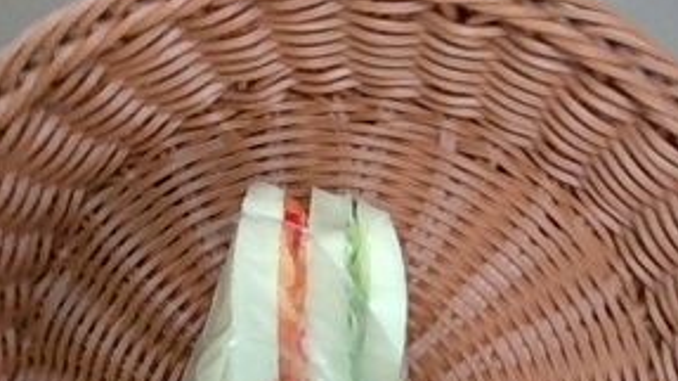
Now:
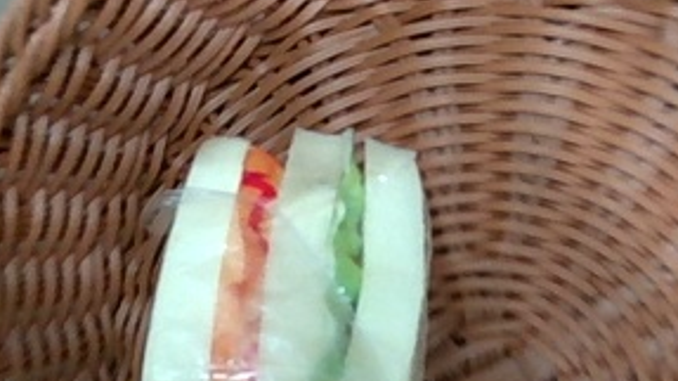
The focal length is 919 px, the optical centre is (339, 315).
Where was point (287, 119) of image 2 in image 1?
[152, 213]
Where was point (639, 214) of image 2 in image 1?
[432, 275]
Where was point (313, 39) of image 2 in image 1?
[171, 150]
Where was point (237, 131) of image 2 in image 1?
[112, 225]
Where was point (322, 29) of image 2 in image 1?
[178, 143]
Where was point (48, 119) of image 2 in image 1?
out of view
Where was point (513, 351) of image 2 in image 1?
out of view
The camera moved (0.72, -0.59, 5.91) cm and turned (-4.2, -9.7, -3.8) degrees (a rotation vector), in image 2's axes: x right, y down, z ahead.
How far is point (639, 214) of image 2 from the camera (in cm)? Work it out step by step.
Match in image 1: (432, 275)
Lens distortion: small
Without the rotation = (432, 275) rotated by (4.2, 9.7, 3.8) degrees = (599, 216)
Disparity in x = 599 - 639 = -40 px
Pixels from centre = 599 - 339 = 260 px
Depth = (focal length * move right - pixels from centre * move ahead) / disparity = (919 * 0.72 - 260 * 5.91) / (-40) = (661.68 - 1536.6) / (-40) = -874.92 / (-40) = 21.9 cm
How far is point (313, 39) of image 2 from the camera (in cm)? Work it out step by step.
Match in image 1: (171, 150)
Lens distortion: small
Without the rotation = (171, 150) rotated by (4.2, 9.7, 3.8) degrees = (340, 77)
Disparity in y = 77 - 39 = 38 px
Pixels from centre = 77 - 315 = -238 px
Depth = (focal length * move down - pixels from centre * move ahead) / disparity = (919 * (-0.59) - (-238) * 5.91) / 38 = (-542.21 - (-1406.58)) / 38 = 864.37 / 38 = 22.7 cm
